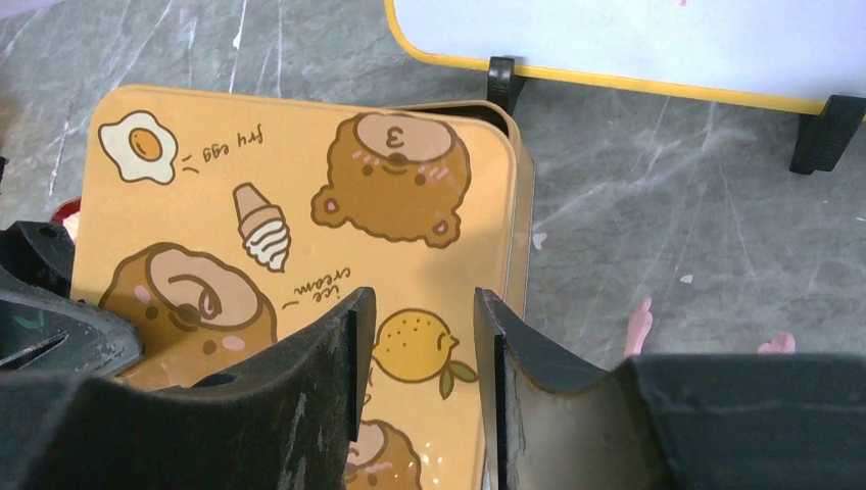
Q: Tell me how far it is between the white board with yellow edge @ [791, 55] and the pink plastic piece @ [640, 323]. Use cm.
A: 13.1 centimeters
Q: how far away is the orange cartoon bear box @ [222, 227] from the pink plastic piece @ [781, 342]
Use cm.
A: 25.3 centimeters
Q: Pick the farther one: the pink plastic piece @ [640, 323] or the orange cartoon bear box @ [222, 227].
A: the pink plastic piece
